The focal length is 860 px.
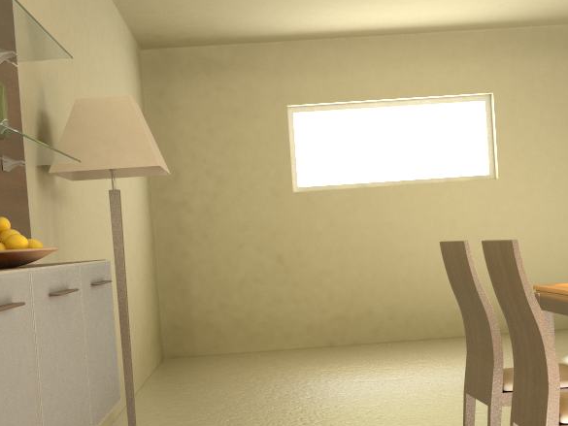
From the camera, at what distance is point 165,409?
18.6ft

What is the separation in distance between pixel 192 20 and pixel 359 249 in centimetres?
268

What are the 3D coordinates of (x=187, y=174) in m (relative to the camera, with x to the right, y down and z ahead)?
(-0.93, -0.37, 8.39)

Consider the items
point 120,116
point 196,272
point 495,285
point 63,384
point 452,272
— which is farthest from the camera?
point 196,272

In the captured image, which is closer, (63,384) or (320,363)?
(63,384)

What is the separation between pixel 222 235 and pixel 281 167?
871mm

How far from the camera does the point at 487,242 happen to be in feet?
9.43

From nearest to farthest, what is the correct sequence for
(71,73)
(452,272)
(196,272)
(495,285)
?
(495,285) → (452,272) → (71,73) → (196,272)

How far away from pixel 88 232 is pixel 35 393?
9.71ft

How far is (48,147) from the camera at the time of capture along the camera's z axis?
114 inches

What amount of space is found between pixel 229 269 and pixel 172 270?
555 mm

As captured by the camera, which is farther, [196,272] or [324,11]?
[196,272]

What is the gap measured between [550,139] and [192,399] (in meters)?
4.61

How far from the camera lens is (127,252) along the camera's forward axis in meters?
6.51

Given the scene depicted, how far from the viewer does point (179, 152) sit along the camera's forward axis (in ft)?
27.5

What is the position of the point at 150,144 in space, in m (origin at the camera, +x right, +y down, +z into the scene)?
(-0.60, -0.31, 3.95)

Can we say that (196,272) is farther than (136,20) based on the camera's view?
Yes

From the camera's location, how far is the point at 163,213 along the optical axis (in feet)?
27.4

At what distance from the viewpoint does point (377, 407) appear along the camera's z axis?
525 centimetres

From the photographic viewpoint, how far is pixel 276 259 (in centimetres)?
839

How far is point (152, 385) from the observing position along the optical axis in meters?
6.71

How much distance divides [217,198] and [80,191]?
354cm

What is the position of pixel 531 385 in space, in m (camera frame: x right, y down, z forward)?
(0.80, 0.56, 2.75)
